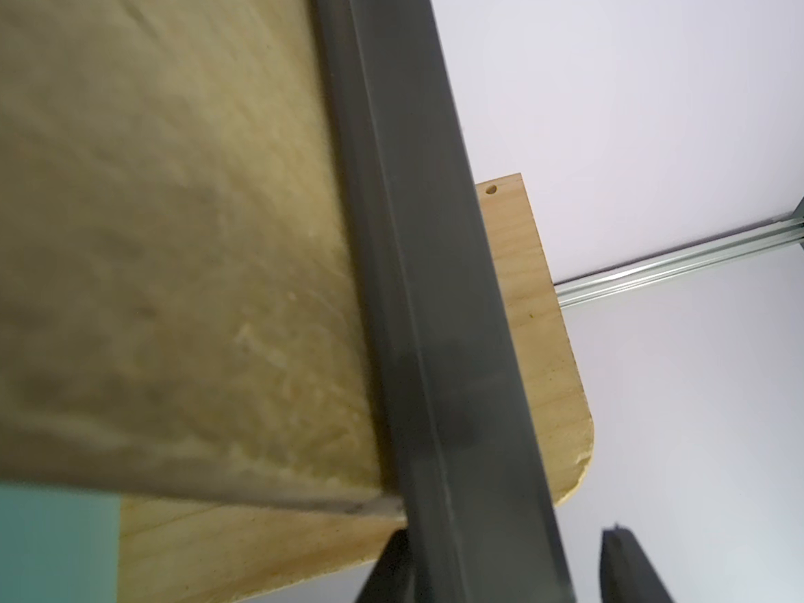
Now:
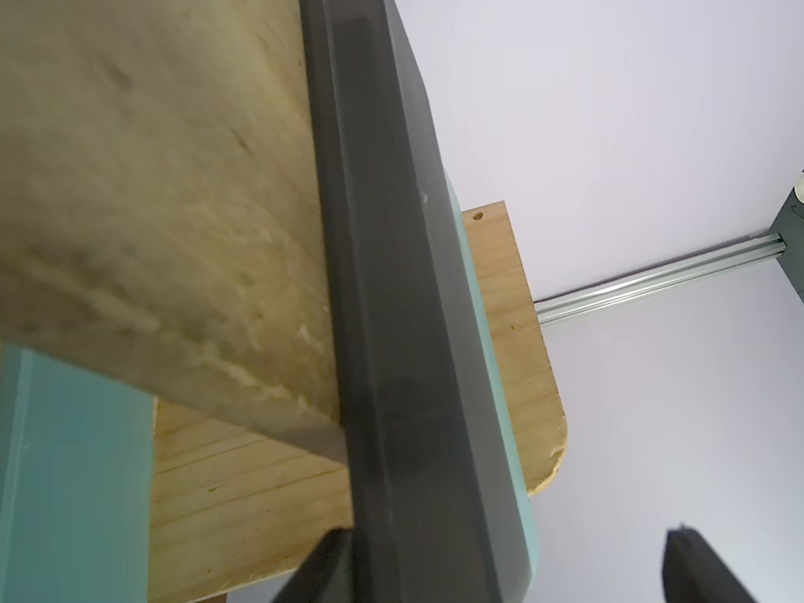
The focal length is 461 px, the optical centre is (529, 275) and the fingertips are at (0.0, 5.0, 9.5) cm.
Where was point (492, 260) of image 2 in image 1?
[507, 239]
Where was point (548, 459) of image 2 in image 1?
[573, 467]
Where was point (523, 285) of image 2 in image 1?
[542, 267]
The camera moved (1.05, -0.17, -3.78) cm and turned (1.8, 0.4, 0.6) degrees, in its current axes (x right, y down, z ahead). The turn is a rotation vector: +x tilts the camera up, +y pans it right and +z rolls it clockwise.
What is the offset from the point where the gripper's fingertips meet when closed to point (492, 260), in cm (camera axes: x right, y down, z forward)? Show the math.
Same point in image 1: (507, 239)
Lens distortion: small
Without the rotation = (507, 239) rotated by (-1.8, -0.4, -0.6) degrees = (504, 254)
Shift in x = 504 - 492 = 12 px
Pixels from centre = 504 - 529 = -25 px
Depth = (focal length * move right - pixels from centre * move ahead) / shift = (461 * 1.05 - (-25) * (-3.78)) / 12 = (484.05 - 94.5) / 12 = 389.55 / 12 = 32.5 cm
Right of the camera = (x - centre x) * depth / focal length = (492 - 529) * 32.5 / 461 = -2.6 cm
Down from the camera = (y - centre y) * depth / focal length = (260 - 275) * 32.5 / 461 = -1.1 cm
From the fingertips = (right, down, depth) - fingertips = (-2.6, -1.1, 32.5) - (0.0, 5.0, 9.5) = (-2.6, -6.1, 23.0) cm
Between the fingers? no
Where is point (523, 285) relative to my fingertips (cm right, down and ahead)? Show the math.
Same point in image 1: (542, 267)
Lens distortion: small
Without the rotation = (542, 267) rotated by (-1.8, -0.4, -0.6) degrees = (539, 281)
Shift in x = 539 - 523 = 16 px
Pixels from centre = 539 - 529 = 10 px
Depth = (focal length * move right - pixels from centre * move ahead) / shift = (461 * 1.05 - 10 * (-3.78)) / 16 = (484.05 - (-37.8)) / 16 = 521.85 / 16 = 32.6 cm
Right of the camera = (x - centre x) * depth / focal length = (523 - 529) * 32.6 / 461 = -0.4 cm
Down from the camera = (y - centre y) * depth / focal length = (285 - 275) * 32.6 / 461 = 0.7 cm
From the fingertips = (right, down, depth) - fingertips = (-0.4, 0.7, 32.6) - (0.0, 5.0, 9.5) = (-0.4, -4.3, 23.1) cm
Between the fingers? no
